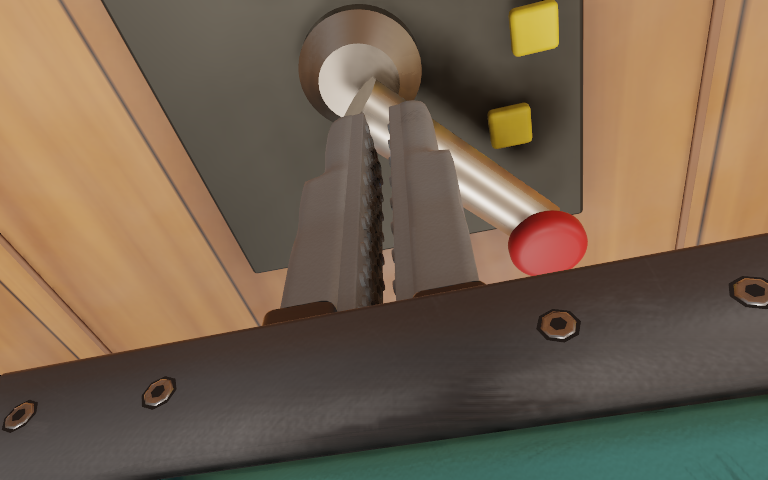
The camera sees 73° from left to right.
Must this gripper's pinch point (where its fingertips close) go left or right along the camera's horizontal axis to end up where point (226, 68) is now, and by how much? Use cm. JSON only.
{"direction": "left", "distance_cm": 5.8}

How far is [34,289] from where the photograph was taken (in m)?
0.283

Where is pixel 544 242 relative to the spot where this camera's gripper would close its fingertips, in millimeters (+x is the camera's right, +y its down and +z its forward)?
(57, 30, 34)

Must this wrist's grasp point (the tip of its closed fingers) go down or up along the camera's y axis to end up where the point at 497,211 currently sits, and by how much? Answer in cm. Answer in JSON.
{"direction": "down", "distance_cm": 1.9}

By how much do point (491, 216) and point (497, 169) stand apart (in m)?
0.017

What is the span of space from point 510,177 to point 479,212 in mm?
16

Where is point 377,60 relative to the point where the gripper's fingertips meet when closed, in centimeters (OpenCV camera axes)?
(-0.2, -3.1, 2.4)

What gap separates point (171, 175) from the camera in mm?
235

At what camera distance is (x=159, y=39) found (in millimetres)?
184

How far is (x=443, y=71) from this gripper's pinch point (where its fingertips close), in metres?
0.058

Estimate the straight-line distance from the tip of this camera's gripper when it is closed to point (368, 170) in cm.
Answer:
2.3

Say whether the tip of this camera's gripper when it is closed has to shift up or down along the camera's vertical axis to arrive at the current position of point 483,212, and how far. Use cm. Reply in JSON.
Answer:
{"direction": "down", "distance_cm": 1.9}

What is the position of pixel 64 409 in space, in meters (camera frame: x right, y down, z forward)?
(-0.042, 0.022, 0.069)

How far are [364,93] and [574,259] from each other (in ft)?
0.314

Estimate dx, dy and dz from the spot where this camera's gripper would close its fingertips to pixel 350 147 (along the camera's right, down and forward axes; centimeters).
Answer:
(-0.9, 0.6, -1.9)

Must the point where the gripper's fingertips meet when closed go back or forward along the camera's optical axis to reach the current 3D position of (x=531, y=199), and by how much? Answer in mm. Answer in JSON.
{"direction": "forward", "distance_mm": 37}

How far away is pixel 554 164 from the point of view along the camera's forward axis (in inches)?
8.59

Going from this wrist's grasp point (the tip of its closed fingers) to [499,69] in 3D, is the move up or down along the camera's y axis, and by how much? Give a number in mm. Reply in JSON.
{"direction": "up", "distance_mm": 34}

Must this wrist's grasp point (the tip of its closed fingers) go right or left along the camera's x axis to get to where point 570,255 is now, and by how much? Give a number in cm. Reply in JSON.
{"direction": "right", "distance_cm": 6.7}

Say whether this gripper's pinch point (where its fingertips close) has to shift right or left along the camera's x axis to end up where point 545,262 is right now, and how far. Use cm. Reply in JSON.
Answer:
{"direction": "right", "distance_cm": 5.9}
